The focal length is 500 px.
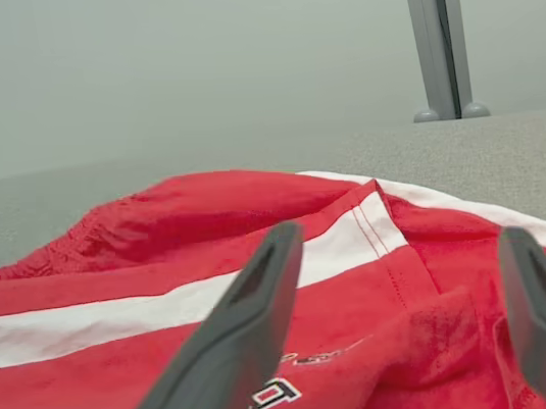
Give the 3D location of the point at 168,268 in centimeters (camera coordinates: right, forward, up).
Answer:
(-5.7, 30.5, -3.6)

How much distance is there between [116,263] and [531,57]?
0.541 m

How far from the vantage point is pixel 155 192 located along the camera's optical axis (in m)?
0.336

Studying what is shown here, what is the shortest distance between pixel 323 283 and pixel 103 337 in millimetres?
108

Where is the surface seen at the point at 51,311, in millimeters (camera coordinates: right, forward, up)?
(-109, 286, -54)

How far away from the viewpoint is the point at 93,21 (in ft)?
2.706

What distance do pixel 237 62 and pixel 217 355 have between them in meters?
0.726

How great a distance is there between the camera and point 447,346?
177 millimetres

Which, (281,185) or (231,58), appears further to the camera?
(231,58)

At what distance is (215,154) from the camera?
0.494 meters

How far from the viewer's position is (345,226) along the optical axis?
263mm

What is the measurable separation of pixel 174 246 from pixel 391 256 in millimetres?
144

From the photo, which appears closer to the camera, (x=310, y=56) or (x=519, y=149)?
(x=519, y=149)

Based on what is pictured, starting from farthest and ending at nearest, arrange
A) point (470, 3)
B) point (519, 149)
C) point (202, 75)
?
point (202, 75)
point (470, 3)
point (519, 149)

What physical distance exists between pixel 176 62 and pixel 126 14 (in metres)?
0.090

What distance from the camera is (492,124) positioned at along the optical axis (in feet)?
1.226

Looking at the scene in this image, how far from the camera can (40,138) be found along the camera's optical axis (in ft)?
3.379

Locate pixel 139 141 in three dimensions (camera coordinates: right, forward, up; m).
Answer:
(-0.220, 0.938, 0.109)

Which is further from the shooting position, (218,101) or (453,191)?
(218,101)

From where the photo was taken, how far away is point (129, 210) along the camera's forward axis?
1.089 feet

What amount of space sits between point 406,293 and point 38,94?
895 millimetres

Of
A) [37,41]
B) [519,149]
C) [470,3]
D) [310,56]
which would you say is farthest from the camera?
[37,41]

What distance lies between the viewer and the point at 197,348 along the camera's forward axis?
0.266 feet
